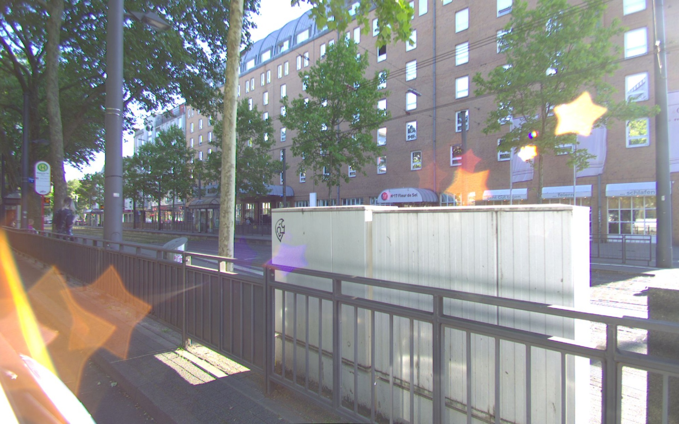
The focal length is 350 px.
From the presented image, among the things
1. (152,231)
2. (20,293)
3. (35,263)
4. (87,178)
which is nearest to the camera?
(20,293)

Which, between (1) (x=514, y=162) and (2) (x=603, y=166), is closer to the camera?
(2) (x=603, y=166)

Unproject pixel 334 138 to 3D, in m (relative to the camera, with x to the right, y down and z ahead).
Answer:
(-0.01, -4.46, 22.34)

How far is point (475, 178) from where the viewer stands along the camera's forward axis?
28.5m

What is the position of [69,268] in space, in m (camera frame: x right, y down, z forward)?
(-5.48, 1.16, 7.29)

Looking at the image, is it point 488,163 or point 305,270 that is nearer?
point 305,270

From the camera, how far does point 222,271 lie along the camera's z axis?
9637mm

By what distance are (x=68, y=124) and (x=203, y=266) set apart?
17601 millimetres

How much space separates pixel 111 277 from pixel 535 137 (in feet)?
48.3

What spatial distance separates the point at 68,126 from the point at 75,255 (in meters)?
16.9

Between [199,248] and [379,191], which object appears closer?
[199,248]

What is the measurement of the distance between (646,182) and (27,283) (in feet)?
95.9

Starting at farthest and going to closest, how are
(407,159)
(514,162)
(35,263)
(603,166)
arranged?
1. (407,159)
2. (514,162)
3. (603,166)
4. (35,263)

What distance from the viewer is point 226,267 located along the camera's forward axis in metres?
10.1

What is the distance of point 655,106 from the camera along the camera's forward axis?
11417mm

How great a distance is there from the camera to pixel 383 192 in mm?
31282

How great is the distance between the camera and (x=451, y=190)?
29893 mm

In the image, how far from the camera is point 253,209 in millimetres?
50465

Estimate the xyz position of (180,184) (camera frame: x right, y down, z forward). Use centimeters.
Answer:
(-1608, -272, 3702)

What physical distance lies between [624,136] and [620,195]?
363 cm

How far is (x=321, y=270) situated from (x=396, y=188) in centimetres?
2387

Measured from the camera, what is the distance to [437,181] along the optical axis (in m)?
30.8

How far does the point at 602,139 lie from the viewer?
62.9 feet
